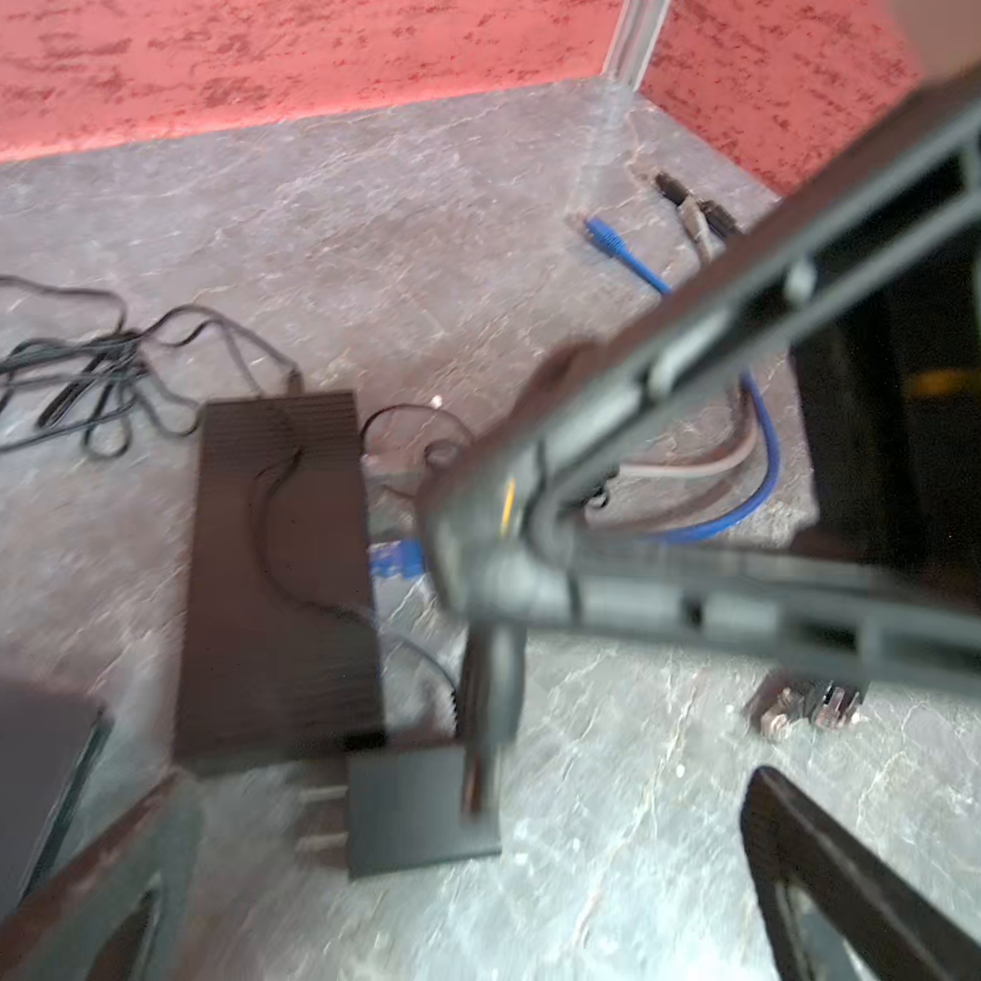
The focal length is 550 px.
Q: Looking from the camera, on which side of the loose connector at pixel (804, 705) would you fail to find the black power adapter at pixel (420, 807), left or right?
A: right
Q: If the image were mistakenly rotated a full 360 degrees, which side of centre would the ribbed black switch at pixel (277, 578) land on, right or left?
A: left
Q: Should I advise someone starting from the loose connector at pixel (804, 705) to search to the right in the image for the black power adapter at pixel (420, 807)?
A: no
